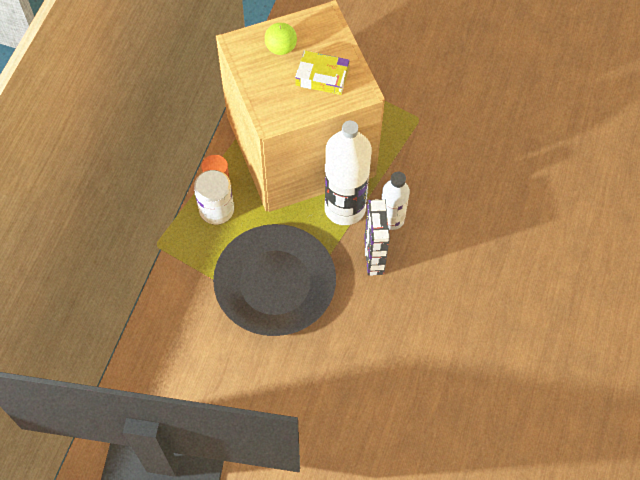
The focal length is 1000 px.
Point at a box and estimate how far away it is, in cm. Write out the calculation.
Pixel: (322, 72)
Edges: (298, 67), (345, 77)
Size in pixels = sqrt((345 - 298)^2 + (77 - 67)^2) = 48 px
Real size ≈ 9.2 cm
Depth = focal length * real size / size in pixels = 1000 * 9.2 / 48 = 191.7 cm
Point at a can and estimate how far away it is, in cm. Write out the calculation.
Pixel: (214, 197)
Edges: (197, 200), (231, 193)
Size in pixels = sqrt((231 - 197)^2 + (200 - 193)^2) = 35 px
Real size ≈ 6.9 cm
Depth = focal length * real size / size in pixels = 1000 * 6.9 / 35 = 197.1 cm
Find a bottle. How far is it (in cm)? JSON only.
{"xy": [396, 199], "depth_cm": 201.0}
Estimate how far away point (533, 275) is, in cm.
207.7
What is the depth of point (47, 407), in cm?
167.3
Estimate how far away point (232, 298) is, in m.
2.035
